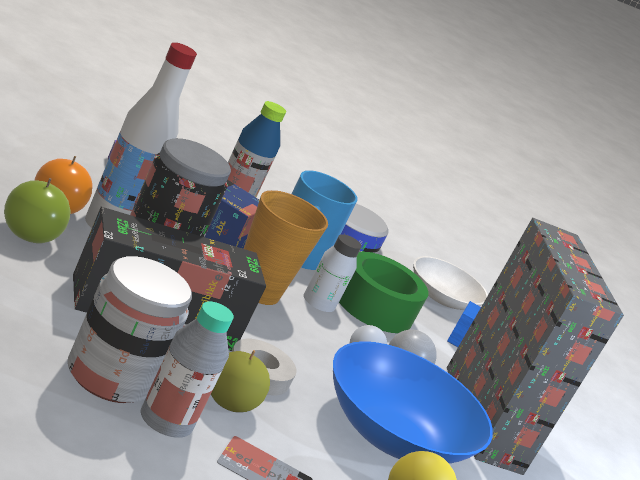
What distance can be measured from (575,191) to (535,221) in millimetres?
996

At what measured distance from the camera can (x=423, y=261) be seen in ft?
5.632

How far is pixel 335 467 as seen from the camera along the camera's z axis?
4.045 feet

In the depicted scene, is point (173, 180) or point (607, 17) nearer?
point (173, 180)

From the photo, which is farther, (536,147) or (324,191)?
(536,147)

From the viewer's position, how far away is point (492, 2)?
145.04 inches

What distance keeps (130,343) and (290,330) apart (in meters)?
0.330

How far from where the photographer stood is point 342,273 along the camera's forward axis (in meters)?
1.489

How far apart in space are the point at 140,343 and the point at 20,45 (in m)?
0.830

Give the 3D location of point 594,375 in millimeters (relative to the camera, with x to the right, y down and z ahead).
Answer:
(366, 181, 1691)

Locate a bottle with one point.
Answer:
[188, 372]

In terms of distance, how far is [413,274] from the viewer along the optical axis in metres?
1.595

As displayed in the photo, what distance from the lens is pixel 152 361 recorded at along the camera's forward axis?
115.3 cm

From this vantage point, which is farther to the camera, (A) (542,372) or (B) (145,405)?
(A) (542,372)

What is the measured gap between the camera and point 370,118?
7.339 ft

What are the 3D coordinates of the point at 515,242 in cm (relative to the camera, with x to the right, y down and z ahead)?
(30.9, 0.4, 200.6)

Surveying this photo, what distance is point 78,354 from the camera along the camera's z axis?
1161mm

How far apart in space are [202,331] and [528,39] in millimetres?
2492
